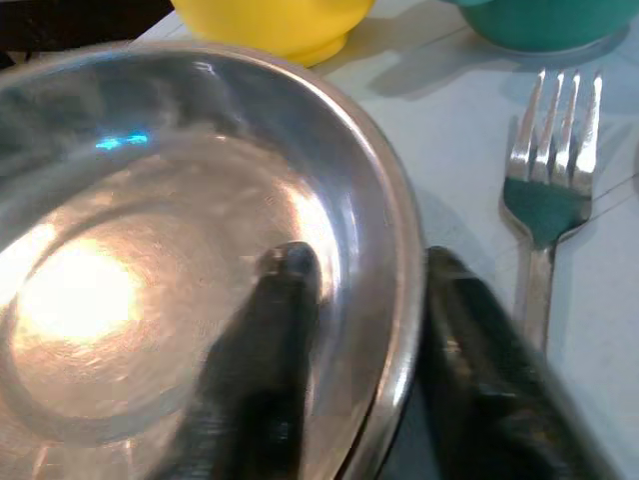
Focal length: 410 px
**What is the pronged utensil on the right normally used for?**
It is normally used for picking up and eating food.

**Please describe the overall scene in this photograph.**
A shiny metal dish lies on a pale surface, with dark gripper fingers positioned on either side of its rim. A fork rests to the right, and parts of a yellow object and a green object are visible along the top edge. Bright light is reflected in the dish.

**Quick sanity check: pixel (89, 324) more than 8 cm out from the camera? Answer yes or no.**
yes

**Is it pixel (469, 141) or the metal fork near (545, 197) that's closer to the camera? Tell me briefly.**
That would be the metal fork near (545, 197).

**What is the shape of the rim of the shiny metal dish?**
Round, curved rim

